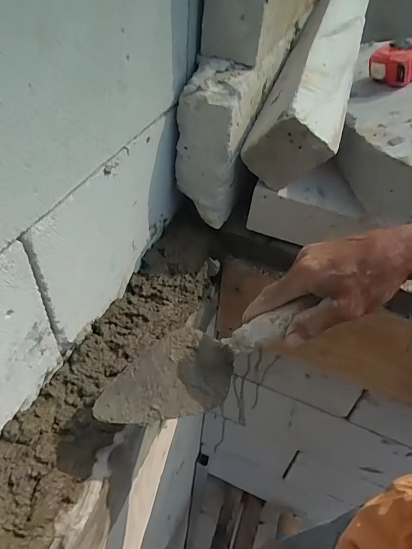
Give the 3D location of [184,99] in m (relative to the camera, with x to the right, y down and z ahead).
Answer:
(-0.026, -0.213, 0.499)

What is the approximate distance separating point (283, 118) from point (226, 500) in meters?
1.315

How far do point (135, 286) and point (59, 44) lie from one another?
303 millimetres

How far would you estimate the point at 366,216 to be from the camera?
54.3 centimetres

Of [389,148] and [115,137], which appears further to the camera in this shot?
[389,148]

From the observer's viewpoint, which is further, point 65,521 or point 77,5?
point 65,521

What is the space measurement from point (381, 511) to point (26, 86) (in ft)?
1.698

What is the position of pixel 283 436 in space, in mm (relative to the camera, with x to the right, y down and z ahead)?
(185, 386, 976)

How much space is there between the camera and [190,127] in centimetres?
50.9

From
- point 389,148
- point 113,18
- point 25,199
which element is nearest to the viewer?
point 25,199

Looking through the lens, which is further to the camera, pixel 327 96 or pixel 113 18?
pixel 327 96

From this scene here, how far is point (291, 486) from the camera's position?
111.8 cm

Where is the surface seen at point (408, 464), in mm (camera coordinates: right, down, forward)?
(411, 386, 830)

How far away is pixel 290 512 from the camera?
1271 mm

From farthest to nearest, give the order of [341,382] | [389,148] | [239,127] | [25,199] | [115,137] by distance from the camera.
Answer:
[341,382]
[239,127]
[389,148]
[115,137]
[25,199]

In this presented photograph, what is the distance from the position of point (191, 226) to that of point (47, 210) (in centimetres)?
30.4

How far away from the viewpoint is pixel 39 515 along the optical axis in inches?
13.78

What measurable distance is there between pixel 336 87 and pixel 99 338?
1.562 feet

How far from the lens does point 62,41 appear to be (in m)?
0.298

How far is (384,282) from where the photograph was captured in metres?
0.319

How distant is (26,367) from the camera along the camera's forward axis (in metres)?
0.380

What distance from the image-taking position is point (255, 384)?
2.876 feet

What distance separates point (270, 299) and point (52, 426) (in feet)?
0.784
